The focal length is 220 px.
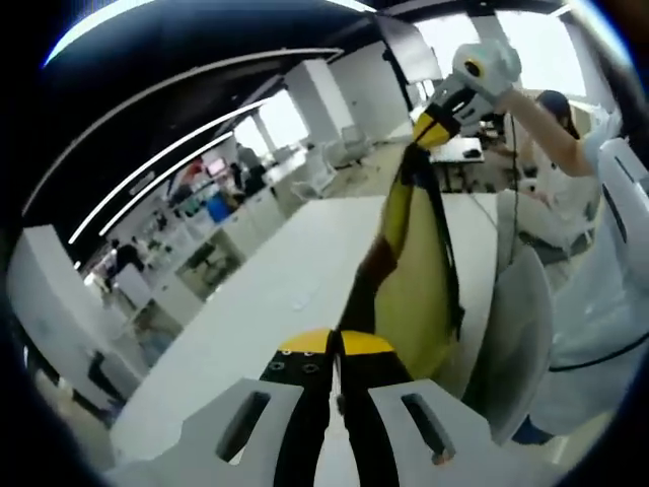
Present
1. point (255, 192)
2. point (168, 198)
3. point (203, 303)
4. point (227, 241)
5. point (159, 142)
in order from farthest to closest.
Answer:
point (168, 198), point (159, 142), point (255, 192), point (227, 241), point (203, 303)

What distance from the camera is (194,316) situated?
1.988 meters

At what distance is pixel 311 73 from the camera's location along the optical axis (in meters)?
3.356

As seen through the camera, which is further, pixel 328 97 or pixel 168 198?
pixel 168 198

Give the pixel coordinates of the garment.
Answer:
(411, 284)

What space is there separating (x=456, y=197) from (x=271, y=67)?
14.033 ft

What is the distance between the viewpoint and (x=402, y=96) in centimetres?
386.2

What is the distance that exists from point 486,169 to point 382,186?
1.692 metres

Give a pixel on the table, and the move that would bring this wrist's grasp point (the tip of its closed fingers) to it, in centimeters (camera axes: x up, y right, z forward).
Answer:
(264, 304), offset (-21.9, -27.8, 69.3)

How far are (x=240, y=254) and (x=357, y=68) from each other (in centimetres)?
465.9

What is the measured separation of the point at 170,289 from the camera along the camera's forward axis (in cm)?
178.5

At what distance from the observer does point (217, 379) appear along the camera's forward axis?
56.8 cm

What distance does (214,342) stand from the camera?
736 millimetres

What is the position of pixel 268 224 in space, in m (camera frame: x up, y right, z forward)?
(0.178, -0.824, 2.651)

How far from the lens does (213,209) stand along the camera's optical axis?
2.265m

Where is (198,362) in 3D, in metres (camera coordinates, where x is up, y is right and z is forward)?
(-0.522, -0.568, 0.663)

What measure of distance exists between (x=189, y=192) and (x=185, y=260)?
3906 mm

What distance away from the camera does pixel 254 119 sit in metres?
6.404

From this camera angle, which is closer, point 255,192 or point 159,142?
point 255,192
